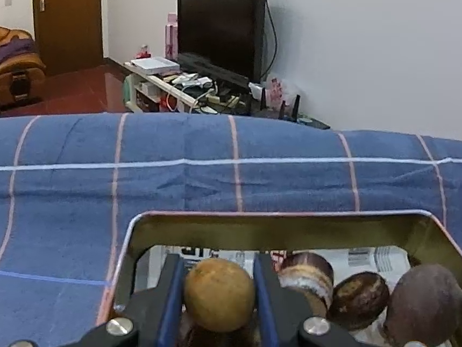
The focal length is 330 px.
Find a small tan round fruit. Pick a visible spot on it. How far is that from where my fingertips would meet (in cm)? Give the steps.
Where the fingertips would meet: pixel (216, 267), depth ≈ 13.1 cm
Small tan round fruit: pixel (220, 290), depth ≈ 10.2 cm
Forward = object depth − fingertip depth = 10.2 − 13.1 = -2.9 cm
Right of the fingertips ≈ 0.1 cm
Down from the fingertips ≈ 0.0 cm
Straight-line distance = √(forward² + right² + down²) = √((-2.9)² + 0.1² + 0.0²) = 2.9 cm
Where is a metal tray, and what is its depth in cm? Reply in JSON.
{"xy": [232, 230], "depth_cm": 20.0}
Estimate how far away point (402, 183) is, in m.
0.240
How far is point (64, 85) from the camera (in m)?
3.333
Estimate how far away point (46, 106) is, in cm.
273.9
